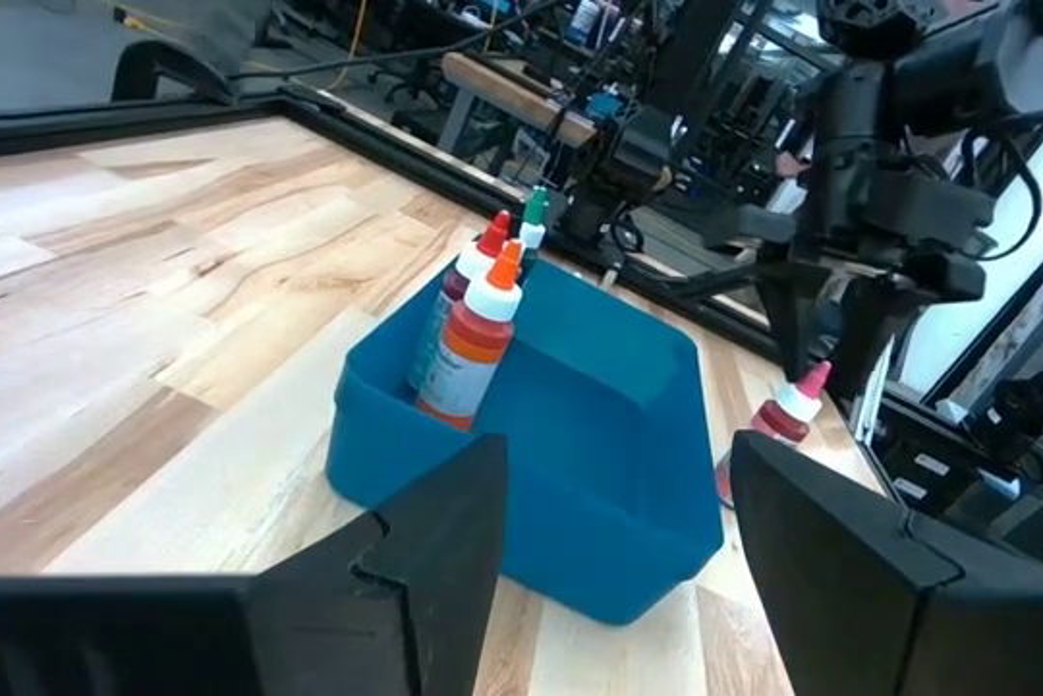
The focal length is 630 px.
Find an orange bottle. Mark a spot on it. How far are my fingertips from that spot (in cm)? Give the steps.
Where the fingertips would meet: at (626, 463), depth ≈ 11.0 cm
Orange bottle: at (476, 337), depth ≈ 32.1 cm
Ahead = object depth - fingertip depth = 32.1 - 11.0 = 21.1 cm
Right of the fingertips ≈ -5.7 cm
Down from the fingertips ≈ -2.7 cm
Distance = sqrt(ahead^2 + right^2 + down^2) = sqrt(21.1^2 + (-5.7)^2 + (-2.7)^2) = 22.0 cm
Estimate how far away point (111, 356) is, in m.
0.298
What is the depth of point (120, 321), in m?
0.321
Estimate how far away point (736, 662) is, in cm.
31.3
